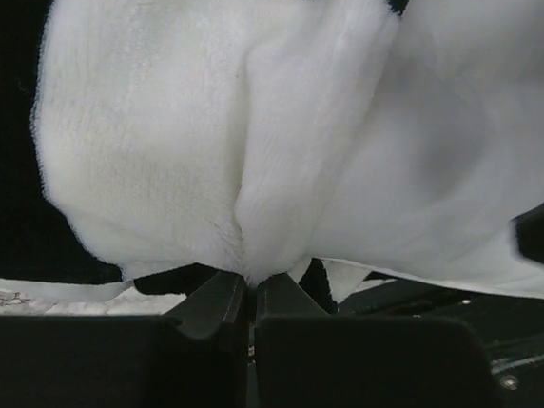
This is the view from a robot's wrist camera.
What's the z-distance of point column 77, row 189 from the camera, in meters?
The camera is 0.115 m from point column 77, row 189.
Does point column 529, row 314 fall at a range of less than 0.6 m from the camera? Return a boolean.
True
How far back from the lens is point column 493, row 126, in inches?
Maybe 5.4 in.
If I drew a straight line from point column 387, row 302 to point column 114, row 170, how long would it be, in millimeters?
Around 221 mm, point to point.
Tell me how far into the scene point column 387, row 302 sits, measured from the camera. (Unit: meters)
Close to 0.269 m.
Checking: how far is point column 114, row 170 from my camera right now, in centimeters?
Close to 11.2 cm.
